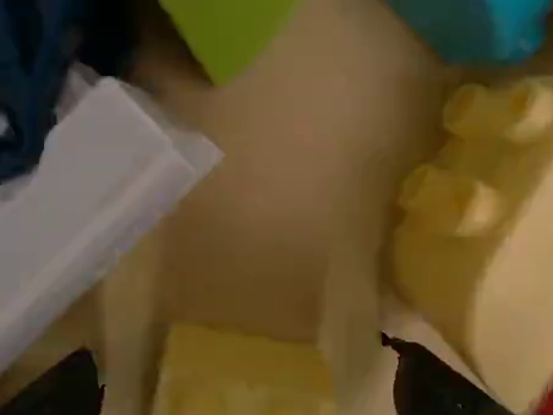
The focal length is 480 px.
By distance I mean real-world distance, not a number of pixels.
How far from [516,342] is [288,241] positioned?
4.4cm

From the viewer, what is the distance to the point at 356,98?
9.5 cm

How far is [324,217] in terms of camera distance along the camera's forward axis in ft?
0.33

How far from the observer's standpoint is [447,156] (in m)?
0.09

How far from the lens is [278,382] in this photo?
0.284 ft

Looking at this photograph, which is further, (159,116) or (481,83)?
(481,83)

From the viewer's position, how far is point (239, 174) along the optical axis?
0.314 feet

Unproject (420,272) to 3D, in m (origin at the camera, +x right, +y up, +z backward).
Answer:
(0.025, -0.011, -0.084)

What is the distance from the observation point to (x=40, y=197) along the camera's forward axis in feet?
0.17

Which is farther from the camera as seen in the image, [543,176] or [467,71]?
[467,71]

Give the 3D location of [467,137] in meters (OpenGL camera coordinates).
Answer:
(0.034, 0.012, -0.087)

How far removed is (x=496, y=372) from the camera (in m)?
0.07

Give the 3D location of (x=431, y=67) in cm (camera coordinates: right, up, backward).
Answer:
(3.0, 2.7, -9.5)

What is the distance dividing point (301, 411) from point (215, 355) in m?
0.02

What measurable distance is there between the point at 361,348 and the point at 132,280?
0.170 ft

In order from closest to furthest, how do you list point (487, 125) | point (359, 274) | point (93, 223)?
point (93, 223), point (487, 125), point (359, 274)

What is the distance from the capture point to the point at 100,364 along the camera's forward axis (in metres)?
0.10

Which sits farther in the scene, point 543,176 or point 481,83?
point 481,83

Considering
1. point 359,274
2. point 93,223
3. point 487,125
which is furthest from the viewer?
point 359,274

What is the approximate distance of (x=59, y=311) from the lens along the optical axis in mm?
59

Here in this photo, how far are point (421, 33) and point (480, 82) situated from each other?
17 mm

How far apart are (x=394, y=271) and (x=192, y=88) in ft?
0.17
